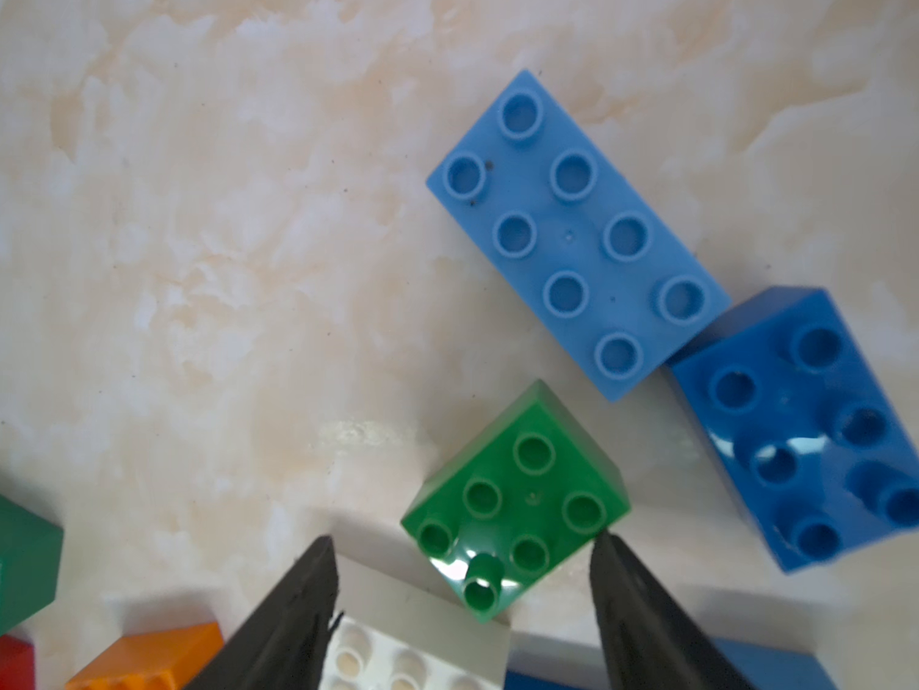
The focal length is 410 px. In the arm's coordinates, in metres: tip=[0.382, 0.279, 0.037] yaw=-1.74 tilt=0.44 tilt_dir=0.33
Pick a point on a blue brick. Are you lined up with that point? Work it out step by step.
Blue brick: pixel (580, 245)
Spot straight below the gripper: (471, 566)
Error right in the picture ≈ 0.023 m
Error up in the picture ≈ 0.069 m
Picture right, in the arm's axes = (cos(yaw), sin(yaw)) = (cos(-1.74), sin(-1.74)) = (-0.168, -0.986)
Picture up, in the arm's axes = (-sin(yaw), cos(yaw)) = (0.986, -0.168)
Move = error right × picture right + error up × picture up = 0.023 × (-0.168, -0.986) + 0.069 × (0.986, -0.168) = (0.064, -0.034) m
Goal = tip + move = (0.382, 0.279) + (0.064, -0.034) = (0.446, 0.245) m
Distance to move = √(0.064² + (-0.034)²) = 0.072 m
Lined up (within 0.02 m)? 0.072 ≥ 0.02, so no
